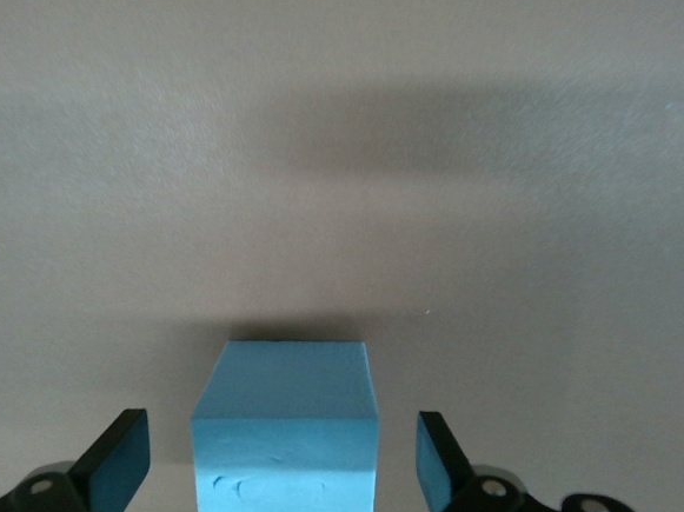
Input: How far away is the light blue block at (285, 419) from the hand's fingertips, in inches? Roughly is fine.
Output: 1 in
